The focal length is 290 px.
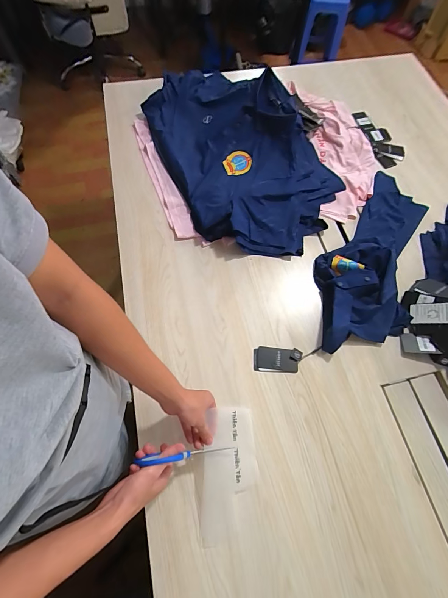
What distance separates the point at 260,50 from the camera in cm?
207.6

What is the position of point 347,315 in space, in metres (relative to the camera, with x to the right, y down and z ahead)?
(0.271, 0.036, 0.634)

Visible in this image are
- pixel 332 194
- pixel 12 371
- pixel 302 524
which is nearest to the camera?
pixel 12 371

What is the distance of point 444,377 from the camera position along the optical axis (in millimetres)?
643

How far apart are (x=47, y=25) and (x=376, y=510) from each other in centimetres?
267.6

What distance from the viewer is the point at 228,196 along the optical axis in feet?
2.394

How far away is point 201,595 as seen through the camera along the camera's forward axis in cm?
48.7

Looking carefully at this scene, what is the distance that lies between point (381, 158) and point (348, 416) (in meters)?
0.762

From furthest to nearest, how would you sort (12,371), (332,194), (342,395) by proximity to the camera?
1. (332,194)
2. (342,395)
3. (12,371)

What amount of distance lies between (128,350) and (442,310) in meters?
0.659

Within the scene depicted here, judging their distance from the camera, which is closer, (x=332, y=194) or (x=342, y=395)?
(x=342, y=395)

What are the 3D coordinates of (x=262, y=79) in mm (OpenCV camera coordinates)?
(102, -575, 759)

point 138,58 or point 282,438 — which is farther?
point 138,58

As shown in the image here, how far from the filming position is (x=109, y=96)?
0.947m

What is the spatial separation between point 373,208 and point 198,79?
2.175 feet

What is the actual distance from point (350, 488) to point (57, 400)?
545 millimetres

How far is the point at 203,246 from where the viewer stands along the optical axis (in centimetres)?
75.4

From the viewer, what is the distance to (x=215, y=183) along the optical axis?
2.510 ft

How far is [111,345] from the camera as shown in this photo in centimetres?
40.5

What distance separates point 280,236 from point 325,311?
220mm

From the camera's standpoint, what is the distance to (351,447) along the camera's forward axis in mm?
571

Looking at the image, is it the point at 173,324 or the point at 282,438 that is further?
the point at 173,324

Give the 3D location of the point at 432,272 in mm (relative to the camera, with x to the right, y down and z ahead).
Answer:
(527, -66, 731)
